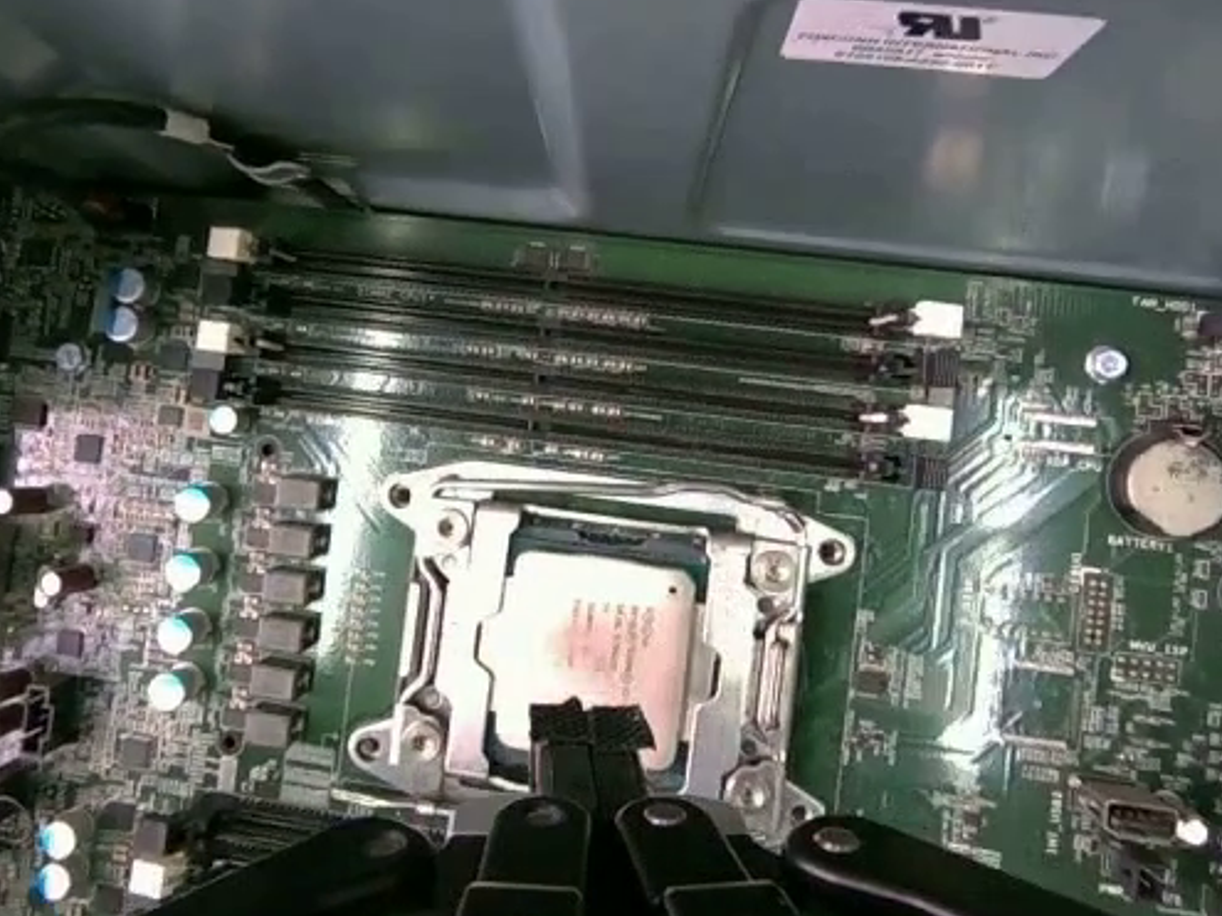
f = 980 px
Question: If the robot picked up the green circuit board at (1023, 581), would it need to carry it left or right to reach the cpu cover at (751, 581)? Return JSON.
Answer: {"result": "left"}

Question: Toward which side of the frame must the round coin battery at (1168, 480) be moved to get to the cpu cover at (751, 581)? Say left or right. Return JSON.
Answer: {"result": "left"}

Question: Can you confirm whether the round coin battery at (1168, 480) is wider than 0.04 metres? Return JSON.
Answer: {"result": false}

